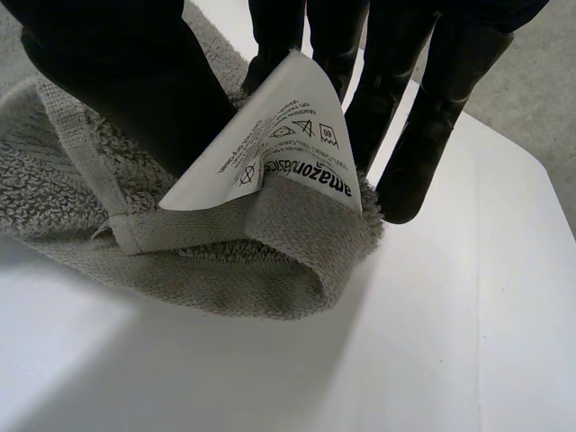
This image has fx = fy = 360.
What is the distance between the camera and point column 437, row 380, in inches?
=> approx. 6.8 in
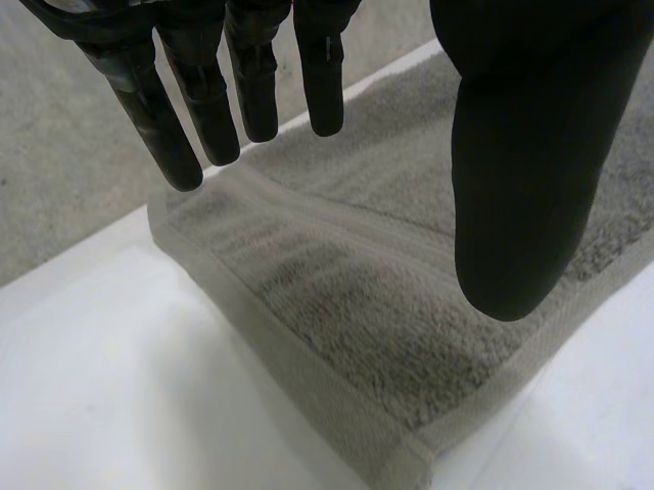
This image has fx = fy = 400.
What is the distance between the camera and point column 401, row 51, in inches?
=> approx. 32.1 in
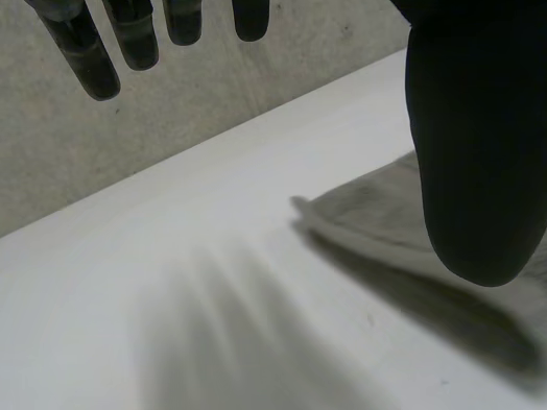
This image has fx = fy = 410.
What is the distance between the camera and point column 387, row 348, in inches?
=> approx. 7.7 in
